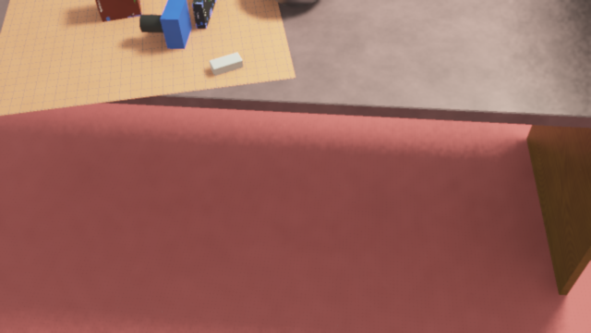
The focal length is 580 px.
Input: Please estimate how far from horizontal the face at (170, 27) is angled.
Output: 90 degrees
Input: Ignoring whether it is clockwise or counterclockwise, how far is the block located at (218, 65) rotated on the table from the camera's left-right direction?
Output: 24 degrees
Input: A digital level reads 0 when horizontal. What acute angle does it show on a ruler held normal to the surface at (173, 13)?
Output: 90 degrees
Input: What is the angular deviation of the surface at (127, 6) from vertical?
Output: 0 degrees
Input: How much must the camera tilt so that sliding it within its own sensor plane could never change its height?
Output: 40 degrees
